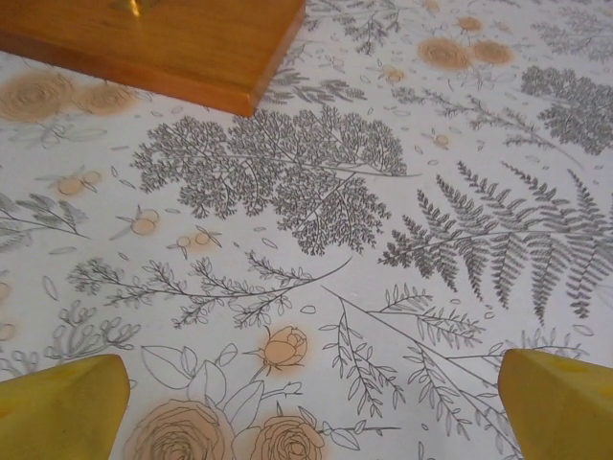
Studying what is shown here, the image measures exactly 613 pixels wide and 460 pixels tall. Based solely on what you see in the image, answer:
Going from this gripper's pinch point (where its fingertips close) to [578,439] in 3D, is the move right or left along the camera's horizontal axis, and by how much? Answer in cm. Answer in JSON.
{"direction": "right", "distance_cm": 4.9}

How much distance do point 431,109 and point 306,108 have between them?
0.085m

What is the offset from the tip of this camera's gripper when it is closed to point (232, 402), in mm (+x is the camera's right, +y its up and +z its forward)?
(-32, -34, 56)

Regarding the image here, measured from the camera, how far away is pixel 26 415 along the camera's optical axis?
64mm

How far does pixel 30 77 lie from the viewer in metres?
0.232

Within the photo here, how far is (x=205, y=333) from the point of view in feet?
0.533

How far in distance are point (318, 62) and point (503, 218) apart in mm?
163

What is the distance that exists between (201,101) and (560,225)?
0.734ft

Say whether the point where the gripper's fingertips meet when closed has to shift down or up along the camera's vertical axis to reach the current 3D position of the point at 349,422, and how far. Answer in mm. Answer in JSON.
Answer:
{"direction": "down", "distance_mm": 42}

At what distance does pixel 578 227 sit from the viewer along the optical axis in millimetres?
211

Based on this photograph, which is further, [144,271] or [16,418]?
[144,271]

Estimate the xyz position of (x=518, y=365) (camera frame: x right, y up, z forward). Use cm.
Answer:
(4.9, -3.2, 8.6)

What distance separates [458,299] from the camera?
0.182m

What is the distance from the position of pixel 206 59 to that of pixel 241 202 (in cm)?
9.9

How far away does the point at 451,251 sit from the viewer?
0.641ft

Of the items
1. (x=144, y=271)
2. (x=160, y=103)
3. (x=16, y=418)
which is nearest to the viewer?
(x=16, y=418)

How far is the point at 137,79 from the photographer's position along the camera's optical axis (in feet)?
0.754

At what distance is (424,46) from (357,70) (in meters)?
0.067

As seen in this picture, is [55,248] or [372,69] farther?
[372,69]

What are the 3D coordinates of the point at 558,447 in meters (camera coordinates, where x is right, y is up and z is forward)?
(0.050, -0.043, 0.074)

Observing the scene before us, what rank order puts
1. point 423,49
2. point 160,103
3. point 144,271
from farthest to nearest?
1. point 423,49
2. point 160,103
3. point 144,271

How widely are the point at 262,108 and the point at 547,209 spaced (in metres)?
0.181

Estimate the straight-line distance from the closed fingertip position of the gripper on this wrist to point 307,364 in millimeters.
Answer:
70

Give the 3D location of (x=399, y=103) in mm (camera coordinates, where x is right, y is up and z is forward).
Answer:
(61, 85, 251)

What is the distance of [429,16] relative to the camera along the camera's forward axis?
0.312 m

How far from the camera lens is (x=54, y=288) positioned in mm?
166

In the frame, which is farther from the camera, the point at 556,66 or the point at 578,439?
the point at 556,66
